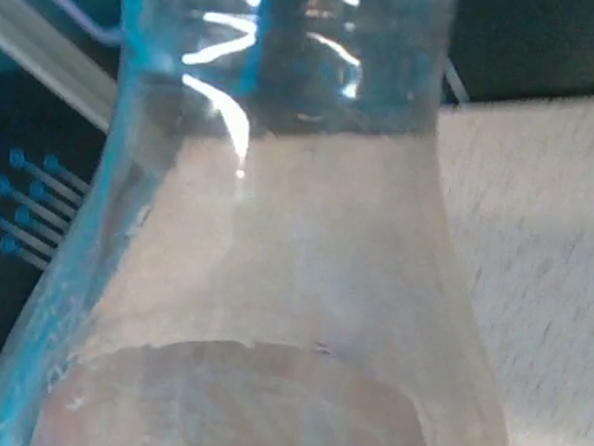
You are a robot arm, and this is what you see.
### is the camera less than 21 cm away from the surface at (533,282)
no

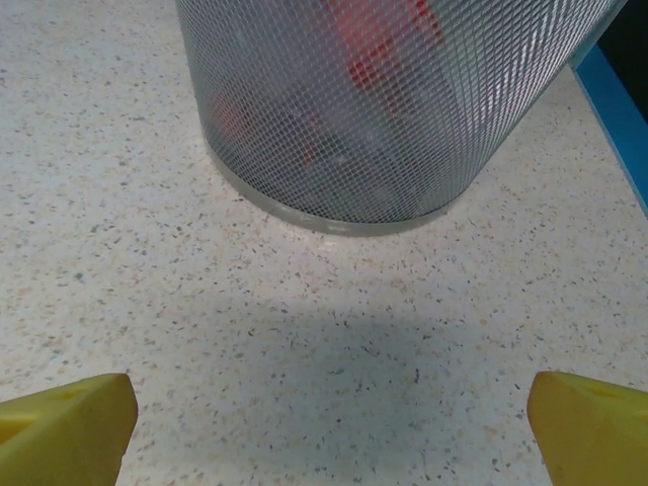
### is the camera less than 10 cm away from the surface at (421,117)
no

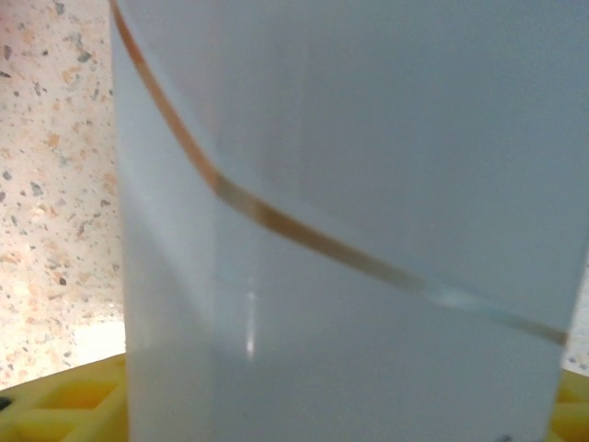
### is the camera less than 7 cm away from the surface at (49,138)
no

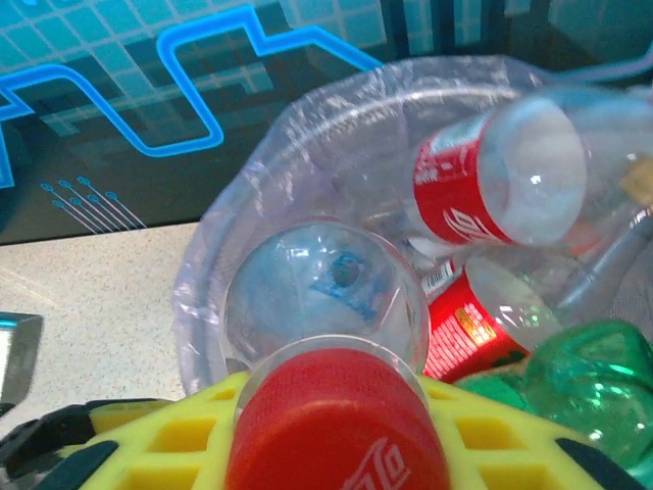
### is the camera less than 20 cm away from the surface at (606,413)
yes

